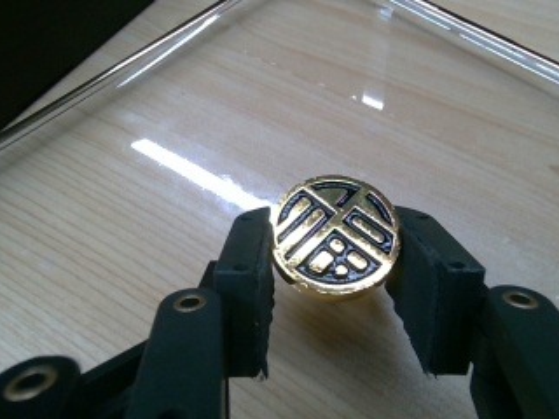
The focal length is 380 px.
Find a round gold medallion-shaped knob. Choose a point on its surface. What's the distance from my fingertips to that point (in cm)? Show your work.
Where the fingertips would meet: pixel (328, 231), depth ≈ 11.2 cm
Round gold medallion-shaped knob: pixel (332, 217), depth ≈ 8.3 cm
Ahead = object depth - fingertip depth = 8.3 - 11.2 = -2.9 cm
Right of the fingertips ≈ -0.1 cm
Down from the fingertips ≈ -0.5 cm
Straight-line distance = √(ahead² + right² + down²) = √((-2.9)² + (-0.1)² + (-0.5)²) = 2.9 cm
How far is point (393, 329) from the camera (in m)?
0.12
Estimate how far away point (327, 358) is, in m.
0.11
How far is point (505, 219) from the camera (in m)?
0.13
